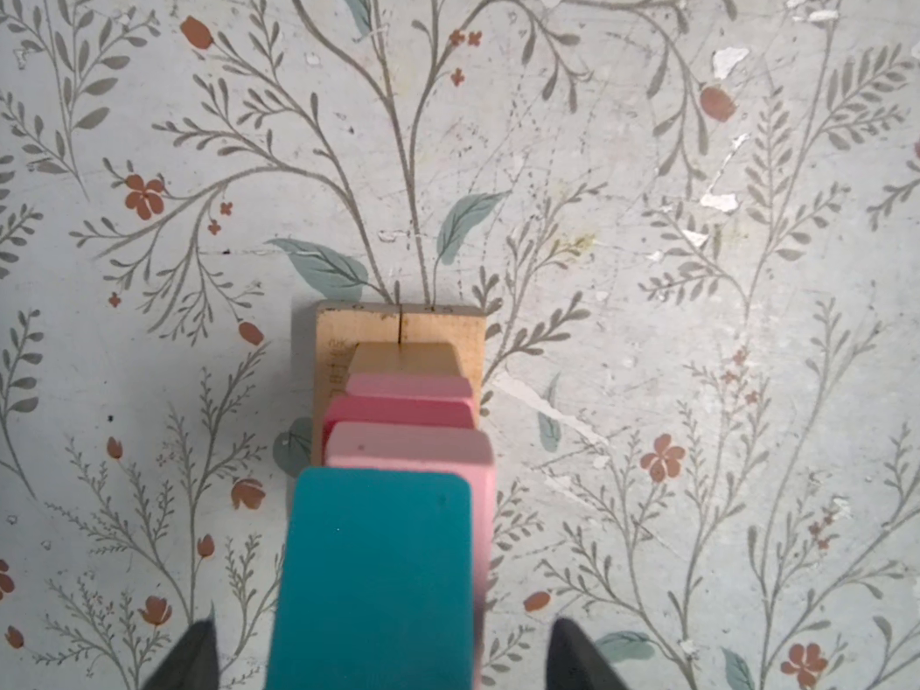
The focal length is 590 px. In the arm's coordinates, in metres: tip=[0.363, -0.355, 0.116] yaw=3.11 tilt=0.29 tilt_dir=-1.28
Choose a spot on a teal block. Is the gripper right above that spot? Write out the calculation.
Teal block: pixel (372, 629)
Spot straight below the gripper: (375, 659)
Error right in the image ≈ 0.000 m
Error up in the image ≈ 0.008 m
Image right, in the arm's axes = (cos(yaw), sin(yaw)) = (cos(3.11), sin(3.11)) = (-1.000, 0.032)
Image up, in the arm's axes = (-sin(yaw), cos(yaw)) = (-0.032, -1.000)
Move = error right × image right + error up × image up = 0.000 × (-1.000, 0.032) + 0.008 × (-0.032, -1.000) = (0.000, -0.008) m
Goal = tip + move = (0.363, -0.355) + (0.000, -0.008) = (0.363, -0.363) m
Length of the move = √(0.000² + (-0.008)²) = 0.008 m
Lined up (within 0.02 m)? 0.008 < 0.02, so yes
